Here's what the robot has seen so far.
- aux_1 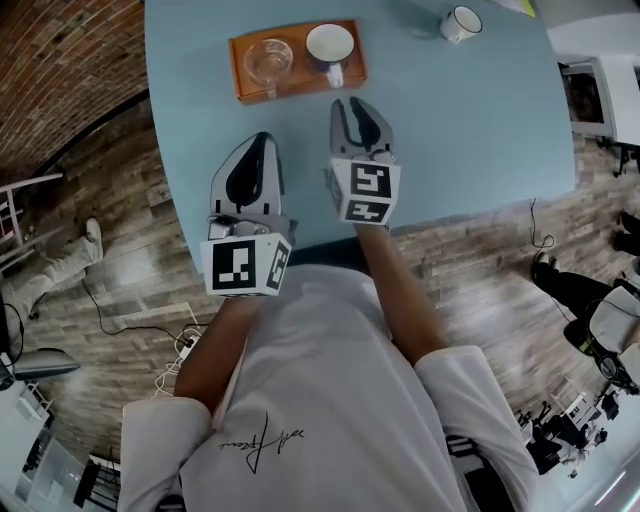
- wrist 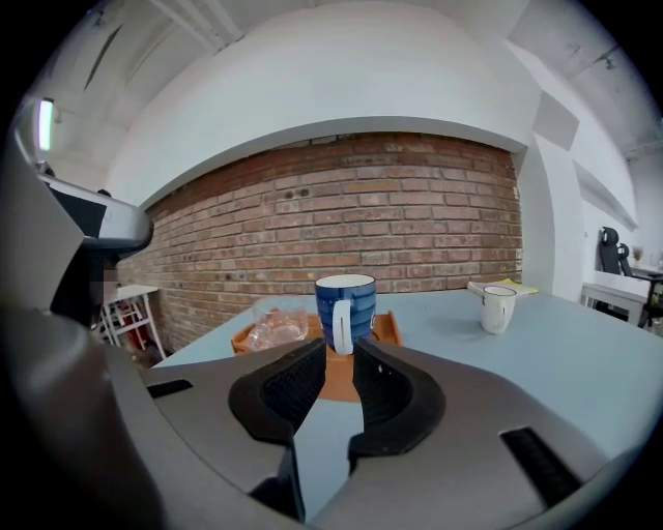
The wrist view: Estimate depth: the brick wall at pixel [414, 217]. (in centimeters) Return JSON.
{"answer_cm": 56.5}
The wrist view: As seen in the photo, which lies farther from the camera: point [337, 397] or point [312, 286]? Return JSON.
{"answer": "point [312, 286]"}
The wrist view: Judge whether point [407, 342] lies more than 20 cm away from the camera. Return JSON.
{"answer": true}
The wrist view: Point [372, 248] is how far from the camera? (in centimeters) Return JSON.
{"answer_cm": 60.1}
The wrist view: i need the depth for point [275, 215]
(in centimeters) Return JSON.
{"answer_cm": 63.3}
